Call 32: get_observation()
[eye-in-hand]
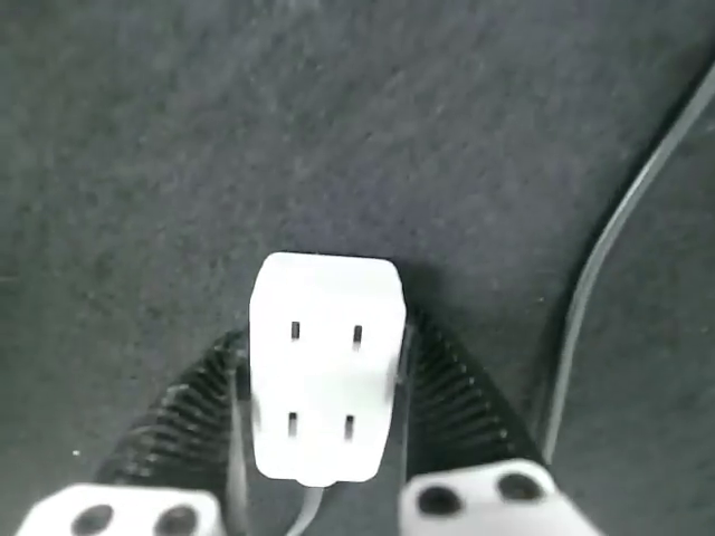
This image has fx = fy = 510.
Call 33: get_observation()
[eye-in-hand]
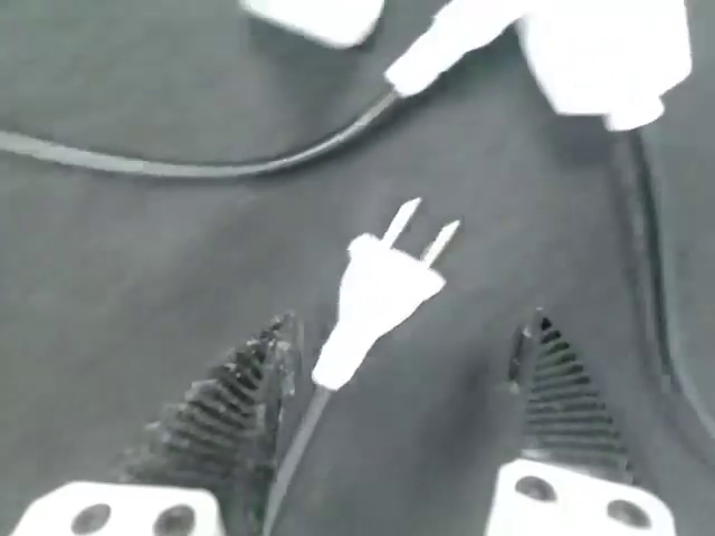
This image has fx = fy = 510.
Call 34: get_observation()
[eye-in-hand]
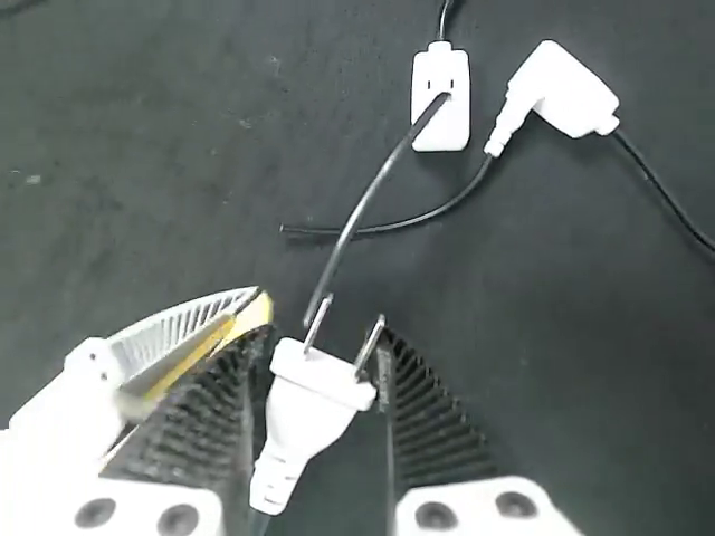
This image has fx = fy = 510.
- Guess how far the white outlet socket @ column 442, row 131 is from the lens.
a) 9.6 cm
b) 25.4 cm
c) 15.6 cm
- b) 25.4 cm
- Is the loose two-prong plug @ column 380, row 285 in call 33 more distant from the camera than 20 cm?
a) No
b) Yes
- a) No
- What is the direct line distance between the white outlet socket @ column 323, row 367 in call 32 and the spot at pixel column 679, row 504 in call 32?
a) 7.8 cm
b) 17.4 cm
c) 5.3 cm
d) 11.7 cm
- d) 11.7 cm
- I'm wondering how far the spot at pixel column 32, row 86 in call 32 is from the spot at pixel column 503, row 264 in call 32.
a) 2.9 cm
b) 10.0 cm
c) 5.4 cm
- b) 10.0 cm
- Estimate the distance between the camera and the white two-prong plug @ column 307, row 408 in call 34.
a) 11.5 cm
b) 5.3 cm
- a) 11.5 cm
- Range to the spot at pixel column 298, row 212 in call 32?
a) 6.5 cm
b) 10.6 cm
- b) 10.6 cm
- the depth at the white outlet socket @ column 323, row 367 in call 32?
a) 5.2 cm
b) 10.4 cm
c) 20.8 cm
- b) 10.4 cm
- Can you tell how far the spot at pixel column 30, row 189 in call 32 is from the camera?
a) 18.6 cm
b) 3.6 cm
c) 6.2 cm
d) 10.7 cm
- d) 10.7 cm
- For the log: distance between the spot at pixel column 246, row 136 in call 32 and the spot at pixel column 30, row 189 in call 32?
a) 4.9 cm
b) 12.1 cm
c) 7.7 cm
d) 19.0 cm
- a) 4.9 cm
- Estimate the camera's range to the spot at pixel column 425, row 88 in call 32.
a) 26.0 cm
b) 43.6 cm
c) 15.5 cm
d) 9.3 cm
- d) 9.3 cm
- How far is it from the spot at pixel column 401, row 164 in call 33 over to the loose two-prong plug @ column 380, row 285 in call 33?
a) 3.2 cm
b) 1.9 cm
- a) 3.2 cm
